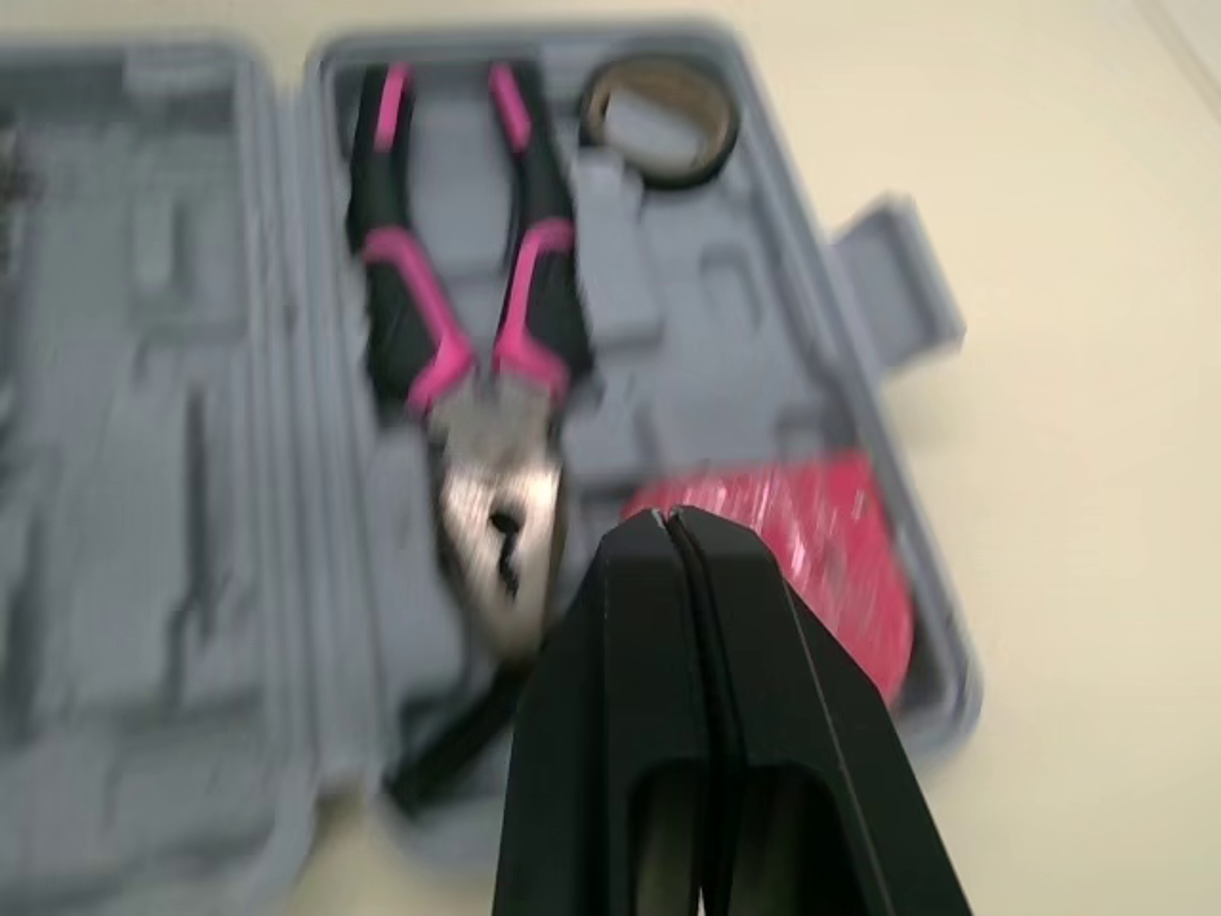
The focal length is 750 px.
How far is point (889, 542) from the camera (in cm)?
16.2
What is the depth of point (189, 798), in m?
0.137
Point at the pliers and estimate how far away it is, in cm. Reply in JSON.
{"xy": [498, 468], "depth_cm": 15.7}
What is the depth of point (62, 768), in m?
0.136
